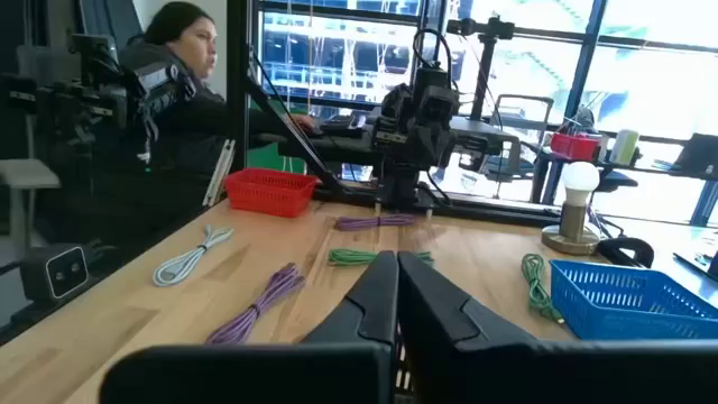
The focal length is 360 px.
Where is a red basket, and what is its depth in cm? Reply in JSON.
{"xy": [574, 146], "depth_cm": 223.5}
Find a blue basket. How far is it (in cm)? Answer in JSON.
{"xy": [614, 313], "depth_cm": 37.8}
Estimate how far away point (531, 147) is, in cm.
276.0
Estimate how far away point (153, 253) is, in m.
0.494
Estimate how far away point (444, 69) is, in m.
0.621
